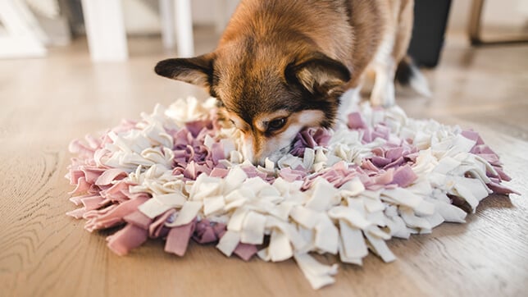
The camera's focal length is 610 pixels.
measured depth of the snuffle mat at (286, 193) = 66.5 centimeters
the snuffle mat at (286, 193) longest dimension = 48.0 centimeters
